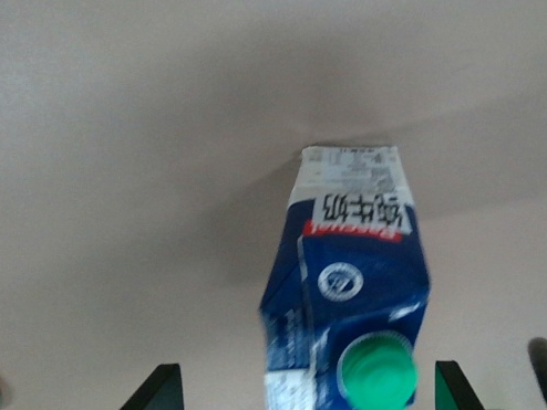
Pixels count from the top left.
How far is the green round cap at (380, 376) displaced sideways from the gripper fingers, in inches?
Looks like 1.1 inches to the right.

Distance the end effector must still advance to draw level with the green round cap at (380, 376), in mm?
6 millimeters.

